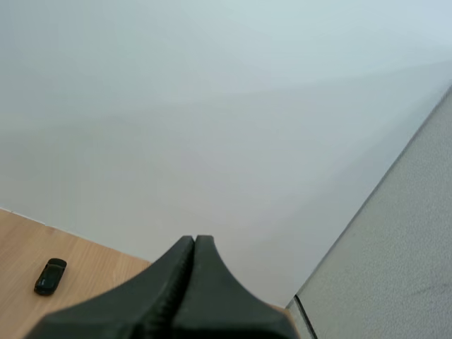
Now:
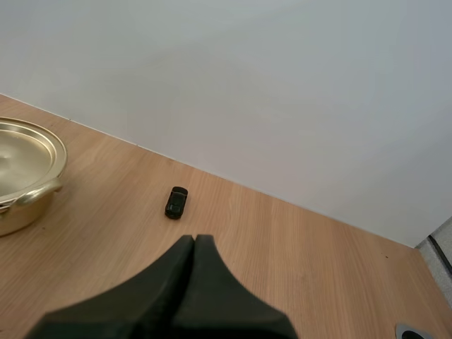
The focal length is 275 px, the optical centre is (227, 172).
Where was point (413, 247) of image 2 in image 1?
[284, 307]
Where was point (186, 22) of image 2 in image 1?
[83, 103]
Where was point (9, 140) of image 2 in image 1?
out of view
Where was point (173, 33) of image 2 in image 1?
[69, 109]
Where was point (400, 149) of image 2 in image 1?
[266, 221]
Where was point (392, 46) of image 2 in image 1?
[253, 143]
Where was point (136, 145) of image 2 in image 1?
[11, 212]
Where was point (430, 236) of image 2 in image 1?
[296, 296]
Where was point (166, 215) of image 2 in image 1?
[35, 291]
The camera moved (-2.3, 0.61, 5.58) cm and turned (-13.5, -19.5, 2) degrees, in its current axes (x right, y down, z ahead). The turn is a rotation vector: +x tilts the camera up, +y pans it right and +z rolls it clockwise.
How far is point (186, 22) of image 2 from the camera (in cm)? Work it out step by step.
In image 1: (83, 103)
Lens distortion: small
Corrected for the turn = (83, 103) rotated by (13.5, 19.5, -2) degrees = (178, 44)
Parallax in y = 44 - 22 = 22 px
Pixels from centre = 44 - 172 = -128 px
Depth = (focal length * move down - pixels from centre * move ahead) / parallax = (275 * 0.61 - (-128) * 5.58) / 22 = (167.75 - (-714.24)) / 22 = 881.99 / 22 = 40.1 cm
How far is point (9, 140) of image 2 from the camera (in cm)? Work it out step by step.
In image 1: out of view, so can't triangulate
Estimated depth ~ 34.4 cm
